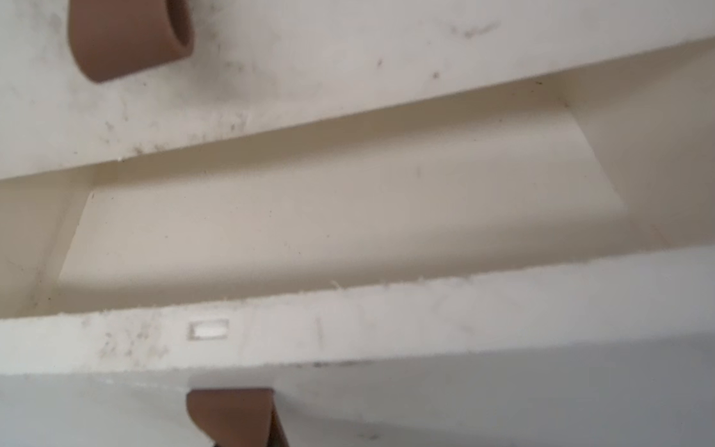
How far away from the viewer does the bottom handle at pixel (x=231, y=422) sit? It's roughly 8.5 centimetres from the lens.
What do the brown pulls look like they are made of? They look like they are made of leather or a similar flexible material.
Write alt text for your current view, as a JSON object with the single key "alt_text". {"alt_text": "Slightly blurry close-up of an empty, pulled-out white drawer with dirty marks on its front edge and brown pulls above and below."}
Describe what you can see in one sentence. An open, empty white drawer with scuffed, smudged edges is seen from above, with a brown loop-shaped pull above it and another brown pull below it.
